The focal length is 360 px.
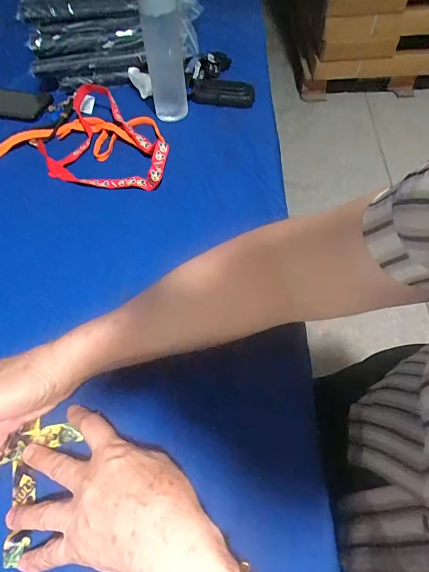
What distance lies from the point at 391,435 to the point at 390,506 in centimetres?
5.9

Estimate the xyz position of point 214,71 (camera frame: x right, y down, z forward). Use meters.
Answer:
(0.000, -0.415, 0.678)

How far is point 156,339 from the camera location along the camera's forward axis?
0.326 meters

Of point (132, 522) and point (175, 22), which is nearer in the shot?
point (132, 522)

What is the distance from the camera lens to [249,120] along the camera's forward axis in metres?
0.623

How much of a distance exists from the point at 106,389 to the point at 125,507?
0.132 metres

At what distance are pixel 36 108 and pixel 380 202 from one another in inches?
25.57

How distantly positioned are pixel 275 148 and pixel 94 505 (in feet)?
1.789

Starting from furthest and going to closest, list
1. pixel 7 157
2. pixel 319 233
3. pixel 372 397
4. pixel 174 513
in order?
pixel 7 157, pixel 372 397, pixel 319 233, pixel 174 513

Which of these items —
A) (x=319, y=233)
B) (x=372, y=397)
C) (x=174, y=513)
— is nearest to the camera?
(x=174, y=513)

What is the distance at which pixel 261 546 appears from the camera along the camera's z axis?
0.309m

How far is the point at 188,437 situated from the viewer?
354 mm

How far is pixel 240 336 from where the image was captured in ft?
1.118

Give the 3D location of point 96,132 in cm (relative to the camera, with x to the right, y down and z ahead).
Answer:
(-20.3, -26.5, 59.9)

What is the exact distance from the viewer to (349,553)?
0.350 m

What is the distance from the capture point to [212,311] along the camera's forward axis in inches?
12.42

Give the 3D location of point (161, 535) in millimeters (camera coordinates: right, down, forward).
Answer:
(-35, 163, 241)

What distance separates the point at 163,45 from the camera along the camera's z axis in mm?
516

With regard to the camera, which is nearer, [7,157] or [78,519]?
[78,519]

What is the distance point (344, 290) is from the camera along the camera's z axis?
287 mm

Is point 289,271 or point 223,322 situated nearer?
point 289,271

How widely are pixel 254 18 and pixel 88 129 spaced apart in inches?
18.70

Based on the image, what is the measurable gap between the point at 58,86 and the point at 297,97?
5.744ft
